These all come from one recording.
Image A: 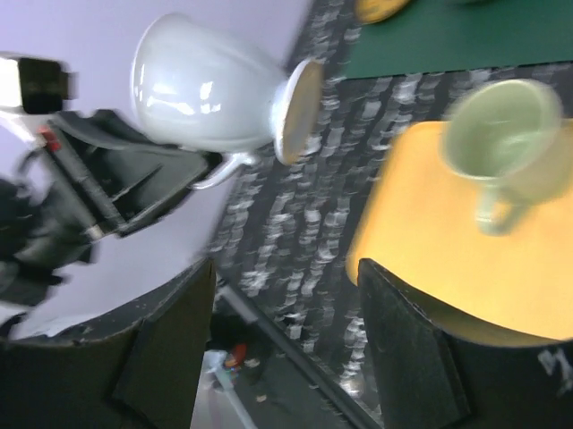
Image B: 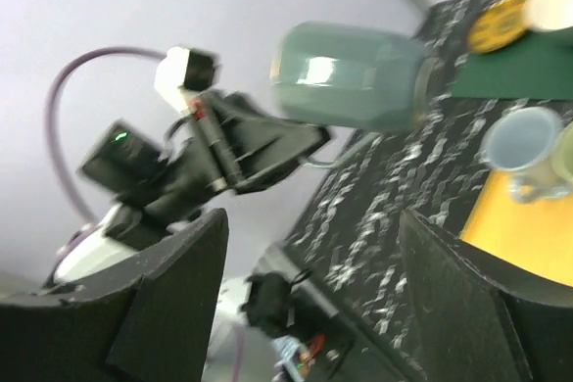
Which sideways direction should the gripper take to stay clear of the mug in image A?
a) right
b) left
b
